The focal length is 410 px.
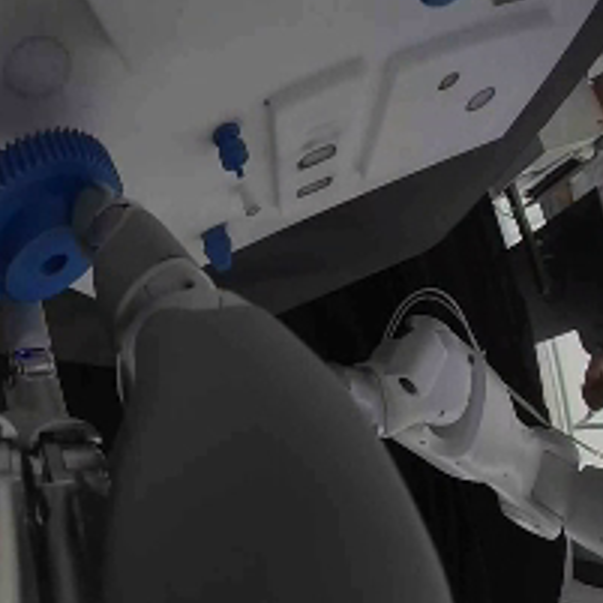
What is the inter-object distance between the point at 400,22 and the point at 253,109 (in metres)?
0.078

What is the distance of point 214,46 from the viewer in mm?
143

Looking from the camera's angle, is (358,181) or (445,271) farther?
(445,271)

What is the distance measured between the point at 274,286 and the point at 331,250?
0.088 meters

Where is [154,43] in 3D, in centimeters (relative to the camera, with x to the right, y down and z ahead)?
(-4.0, -6.6, 11.2)

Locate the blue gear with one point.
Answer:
(31,220)

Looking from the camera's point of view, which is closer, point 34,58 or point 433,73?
point 34,58

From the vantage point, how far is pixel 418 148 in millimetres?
311

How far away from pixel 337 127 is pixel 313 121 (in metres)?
0.021

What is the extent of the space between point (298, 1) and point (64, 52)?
0.284 feet

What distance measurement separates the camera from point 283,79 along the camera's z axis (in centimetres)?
18.2

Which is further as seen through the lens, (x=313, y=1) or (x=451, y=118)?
(x=451, y=118)

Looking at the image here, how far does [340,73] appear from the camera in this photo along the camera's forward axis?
0.191 metres

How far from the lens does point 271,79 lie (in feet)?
0.584

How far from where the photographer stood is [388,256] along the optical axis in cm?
67.8

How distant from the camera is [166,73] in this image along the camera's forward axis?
142 millimetres

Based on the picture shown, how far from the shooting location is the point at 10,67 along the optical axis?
0.320ft

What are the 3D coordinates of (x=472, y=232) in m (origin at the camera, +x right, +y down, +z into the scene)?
(0.710, -0.229, 1.669)
